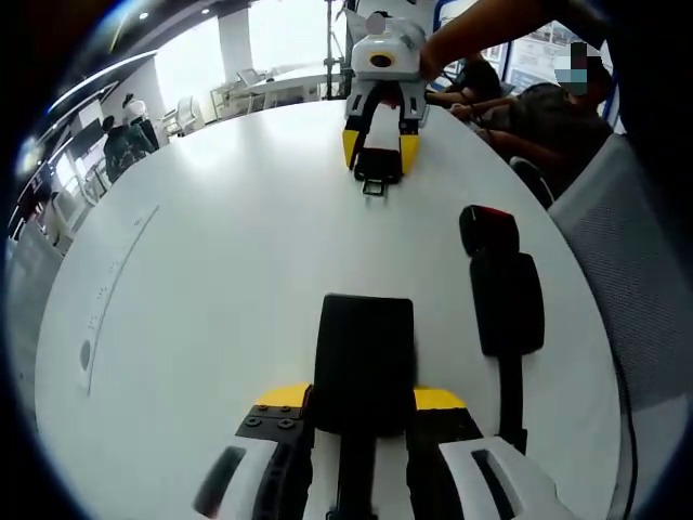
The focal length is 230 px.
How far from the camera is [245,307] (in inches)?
6.01

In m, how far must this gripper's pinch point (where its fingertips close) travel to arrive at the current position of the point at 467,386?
0.066

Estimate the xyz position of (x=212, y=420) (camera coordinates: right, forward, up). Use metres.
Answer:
(-0.094, 0.105, -0.094)

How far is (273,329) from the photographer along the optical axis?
14.3cm

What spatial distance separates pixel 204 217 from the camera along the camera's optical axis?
0.214 metres

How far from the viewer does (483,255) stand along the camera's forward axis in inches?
5.66

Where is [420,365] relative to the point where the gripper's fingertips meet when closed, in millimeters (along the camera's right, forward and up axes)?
(35, 14, 4)

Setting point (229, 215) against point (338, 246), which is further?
point (229, 215)

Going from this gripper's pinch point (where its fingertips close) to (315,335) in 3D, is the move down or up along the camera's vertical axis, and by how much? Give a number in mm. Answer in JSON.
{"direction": "up", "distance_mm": 21}

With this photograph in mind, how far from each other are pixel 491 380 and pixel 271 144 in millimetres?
414

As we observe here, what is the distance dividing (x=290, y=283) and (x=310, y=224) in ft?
0.202

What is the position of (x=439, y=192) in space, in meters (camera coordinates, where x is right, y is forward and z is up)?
(0.089, 0.227, 0.091)

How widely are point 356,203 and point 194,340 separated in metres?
0.187

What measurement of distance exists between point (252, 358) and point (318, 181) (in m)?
0.193

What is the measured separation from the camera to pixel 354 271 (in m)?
0.169

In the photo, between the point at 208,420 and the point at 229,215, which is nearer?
the point at 208,420

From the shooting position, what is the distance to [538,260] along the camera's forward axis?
0.176 meters

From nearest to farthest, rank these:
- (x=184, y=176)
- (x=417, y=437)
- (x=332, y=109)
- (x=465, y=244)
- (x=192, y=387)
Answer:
(x=417, y=437) < (x=192, y=387) < (x=465, y=244) < (x=184, y=176) < (x=332, y=109)

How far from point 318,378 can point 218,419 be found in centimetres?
8.6

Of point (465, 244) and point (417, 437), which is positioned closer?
point (417, 437)

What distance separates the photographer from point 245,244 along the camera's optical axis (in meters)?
0.187

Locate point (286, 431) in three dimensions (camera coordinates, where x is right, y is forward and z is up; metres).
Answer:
(-0.025, 0.064, -0.054)

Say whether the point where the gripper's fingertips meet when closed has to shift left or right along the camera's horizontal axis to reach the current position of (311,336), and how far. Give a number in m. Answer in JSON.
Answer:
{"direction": "left", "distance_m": 0.033}

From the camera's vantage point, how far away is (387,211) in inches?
8.13

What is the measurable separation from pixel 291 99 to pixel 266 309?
256.9 cm

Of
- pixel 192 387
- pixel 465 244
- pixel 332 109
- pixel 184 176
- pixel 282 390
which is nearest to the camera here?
pixel 282 390

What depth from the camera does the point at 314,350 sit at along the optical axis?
0.136 meters
